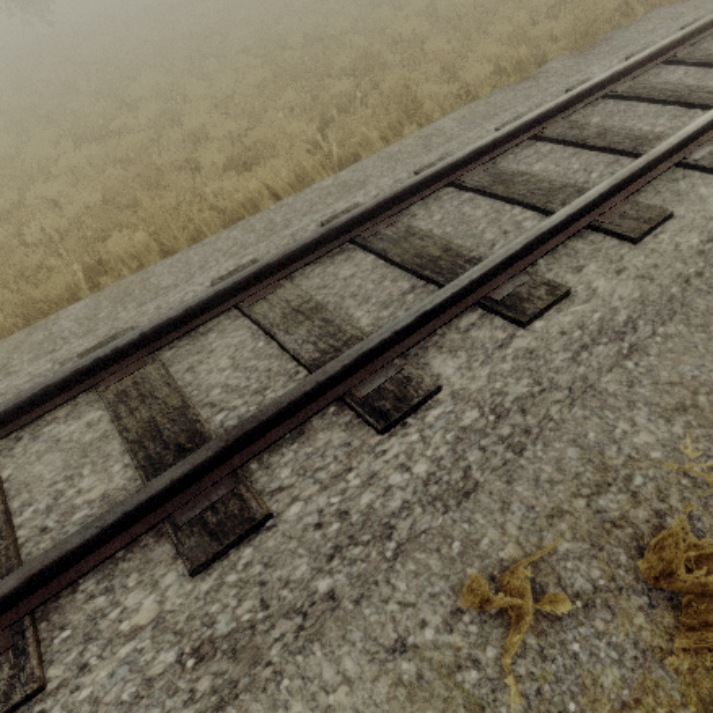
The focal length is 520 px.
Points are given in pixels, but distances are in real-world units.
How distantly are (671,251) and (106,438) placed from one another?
4159 millimetres

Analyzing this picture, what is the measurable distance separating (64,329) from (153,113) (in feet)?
25.0

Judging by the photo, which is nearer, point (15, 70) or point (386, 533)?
point (386, 533)

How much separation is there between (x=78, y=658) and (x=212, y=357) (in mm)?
2070

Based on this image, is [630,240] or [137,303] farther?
[137,303]

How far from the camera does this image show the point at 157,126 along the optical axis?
1062 cm

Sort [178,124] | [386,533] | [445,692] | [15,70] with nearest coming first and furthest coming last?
1. [445,692]
2. [386,533]
3. [178,124]
4. [15,70]

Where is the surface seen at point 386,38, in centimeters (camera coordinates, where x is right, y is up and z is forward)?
(69, 709, 1176)

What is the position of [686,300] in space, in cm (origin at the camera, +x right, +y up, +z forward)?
(224, 38, 347)

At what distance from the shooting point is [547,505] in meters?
2.62

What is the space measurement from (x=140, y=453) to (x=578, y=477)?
2578mm

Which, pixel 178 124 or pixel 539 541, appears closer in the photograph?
pixel 539 541

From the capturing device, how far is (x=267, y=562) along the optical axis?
2.59m

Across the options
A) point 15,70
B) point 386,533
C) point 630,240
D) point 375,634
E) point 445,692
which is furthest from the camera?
point 15,70

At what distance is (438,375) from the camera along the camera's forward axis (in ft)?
10.7

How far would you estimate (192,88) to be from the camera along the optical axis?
37.0 feet

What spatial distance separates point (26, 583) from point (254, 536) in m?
1.10

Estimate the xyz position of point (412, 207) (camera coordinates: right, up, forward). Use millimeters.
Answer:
(547, 1427, 5030)

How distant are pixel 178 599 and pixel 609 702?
196 centimetres

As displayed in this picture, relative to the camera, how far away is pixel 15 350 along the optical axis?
498 centimetres

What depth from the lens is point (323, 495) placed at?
9.19 feet

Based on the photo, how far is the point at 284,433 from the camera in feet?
10.2

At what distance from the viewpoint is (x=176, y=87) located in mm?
12827
